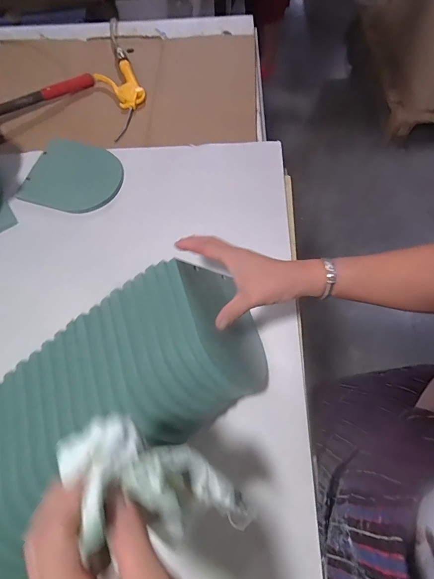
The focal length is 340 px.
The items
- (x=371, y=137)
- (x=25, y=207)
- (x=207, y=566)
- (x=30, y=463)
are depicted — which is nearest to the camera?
(x=30, y=463)

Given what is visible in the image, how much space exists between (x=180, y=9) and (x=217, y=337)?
1989mm

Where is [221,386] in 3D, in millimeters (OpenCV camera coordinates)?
(5, 110, 387)

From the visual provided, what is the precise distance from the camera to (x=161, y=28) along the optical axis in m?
0.880

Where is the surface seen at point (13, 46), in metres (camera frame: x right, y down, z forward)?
(-0.505, -0.602, 0.850)

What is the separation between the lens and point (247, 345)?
46.3 centimetres

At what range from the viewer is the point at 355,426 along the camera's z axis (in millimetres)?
394

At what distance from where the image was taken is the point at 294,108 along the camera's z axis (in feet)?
6.601

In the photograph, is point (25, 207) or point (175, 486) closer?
point (175, 486)

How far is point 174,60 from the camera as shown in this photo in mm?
781

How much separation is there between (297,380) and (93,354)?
0.888 feet

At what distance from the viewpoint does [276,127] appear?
1.973m

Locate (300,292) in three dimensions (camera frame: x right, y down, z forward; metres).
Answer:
(0.092, 0.004, 0.380)

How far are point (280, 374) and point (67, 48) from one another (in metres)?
0.924

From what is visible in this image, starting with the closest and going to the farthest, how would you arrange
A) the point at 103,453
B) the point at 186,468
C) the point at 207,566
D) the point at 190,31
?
the point at 103,453, the point at 186,468, the point at 207,566, the point at 190,31

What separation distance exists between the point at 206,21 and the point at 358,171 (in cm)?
131.5

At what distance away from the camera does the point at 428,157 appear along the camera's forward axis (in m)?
1.885

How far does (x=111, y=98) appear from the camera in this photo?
75.0 centimetres

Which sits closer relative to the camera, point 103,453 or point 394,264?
point 103,453

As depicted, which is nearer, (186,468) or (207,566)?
(186,468)

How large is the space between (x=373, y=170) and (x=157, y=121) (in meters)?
1.576

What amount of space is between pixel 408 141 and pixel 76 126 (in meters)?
1.811

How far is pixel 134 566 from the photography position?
0.187 metres
